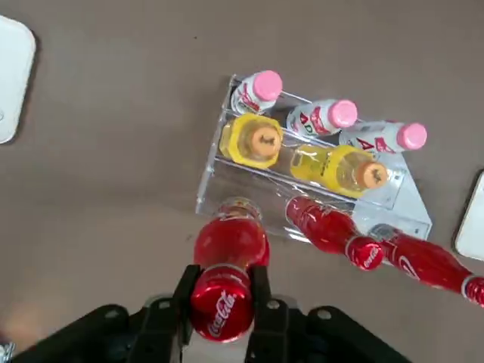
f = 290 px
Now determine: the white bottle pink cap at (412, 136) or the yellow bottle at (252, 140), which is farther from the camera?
The white bottle pink cap is farther.
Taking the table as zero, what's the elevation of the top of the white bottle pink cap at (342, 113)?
It reaches 199 mm.
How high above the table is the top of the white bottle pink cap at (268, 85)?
It reaches 200 mm.
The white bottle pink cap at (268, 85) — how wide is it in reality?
Somewhere near 39 mm.
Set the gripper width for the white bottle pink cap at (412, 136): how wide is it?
It measures about 41 mm.
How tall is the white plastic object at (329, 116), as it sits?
It stands 199 mm high.
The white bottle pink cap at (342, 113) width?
Around 42 mm, I'd say.
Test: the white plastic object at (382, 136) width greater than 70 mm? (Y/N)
N
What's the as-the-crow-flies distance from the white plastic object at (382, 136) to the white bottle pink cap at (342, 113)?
Close to 108 mm.
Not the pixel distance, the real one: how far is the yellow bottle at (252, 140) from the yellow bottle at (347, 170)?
Around 128 mm, point to point.
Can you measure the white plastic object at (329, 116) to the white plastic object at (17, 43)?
The distance is about 555 mm.
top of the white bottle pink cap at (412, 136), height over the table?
Its top is 197 mm up.
